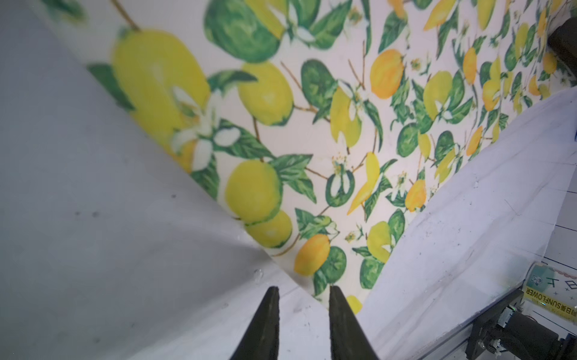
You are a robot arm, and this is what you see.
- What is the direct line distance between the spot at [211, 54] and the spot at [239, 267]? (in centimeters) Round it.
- 8 cm
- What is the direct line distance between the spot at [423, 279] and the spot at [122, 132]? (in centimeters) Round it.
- 24 cm
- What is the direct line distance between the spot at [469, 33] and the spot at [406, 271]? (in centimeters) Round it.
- 17 cm
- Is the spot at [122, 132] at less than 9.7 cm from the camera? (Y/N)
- Y
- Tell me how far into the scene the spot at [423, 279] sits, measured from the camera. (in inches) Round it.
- 8 in
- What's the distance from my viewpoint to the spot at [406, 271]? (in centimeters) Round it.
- 17 cm
